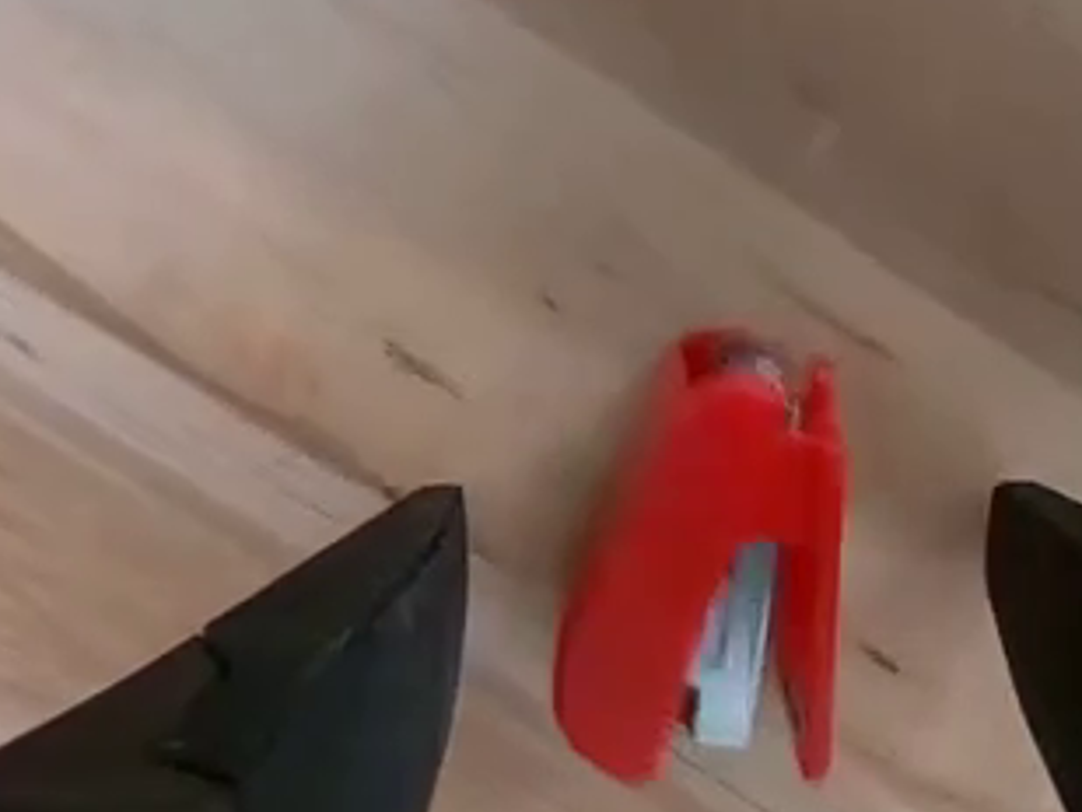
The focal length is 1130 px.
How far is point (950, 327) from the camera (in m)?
0.108
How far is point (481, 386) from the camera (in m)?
0.110
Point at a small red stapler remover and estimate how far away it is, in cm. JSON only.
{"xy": [712, 561], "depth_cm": 9.7}
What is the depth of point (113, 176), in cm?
10.6
